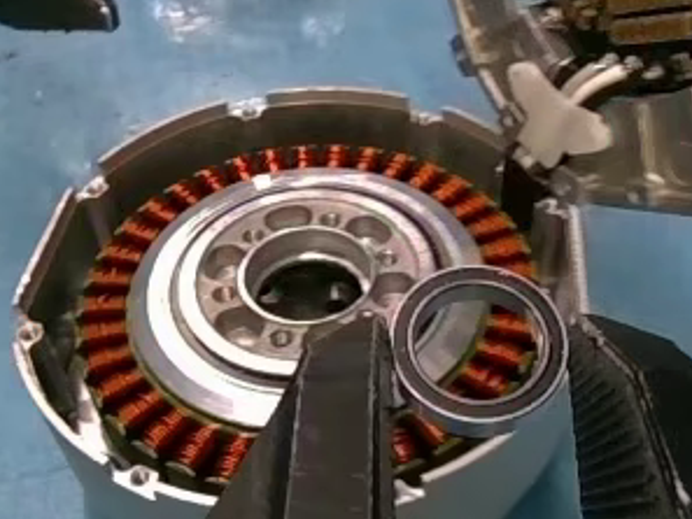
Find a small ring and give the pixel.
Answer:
(476, 347)

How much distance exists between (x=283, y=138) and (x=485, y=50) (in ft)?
0.148

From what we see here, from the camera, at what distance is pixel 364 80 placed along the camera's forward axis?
0.245 metres

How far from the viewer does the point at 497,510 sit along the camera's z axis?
138 mm

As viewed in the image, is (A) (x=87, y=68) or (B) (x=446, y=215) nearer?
(B) (x=446, y=215)

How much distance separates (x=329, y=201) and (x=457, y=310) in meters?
0.040

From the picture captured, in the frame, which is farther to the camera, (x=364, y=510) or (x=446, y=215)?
(x=446, y=215)

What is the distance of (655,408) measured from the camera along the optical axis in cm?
7.7

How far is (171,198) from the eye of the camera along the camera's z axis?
0.585 feet

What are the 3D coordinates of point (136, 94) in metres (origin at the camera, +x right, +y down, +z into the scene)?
(-0.056, -0.044, 0.247)

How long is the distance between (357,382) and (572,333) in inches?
1.15

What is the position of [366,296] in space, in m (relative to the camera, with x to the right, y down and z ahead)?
(0.004, 0.006, 0.156)

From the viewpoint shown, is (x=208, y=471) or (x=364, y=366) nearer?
(x=364, y=366)

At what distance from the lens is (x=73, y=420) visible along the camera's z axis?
0.151 meters

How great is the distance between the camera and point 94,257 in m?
0.173

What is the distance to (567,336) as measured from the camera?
10.0 cm

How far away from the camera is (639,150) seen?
0.145 meters

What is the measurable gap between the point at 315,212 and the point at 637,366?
0.094 m
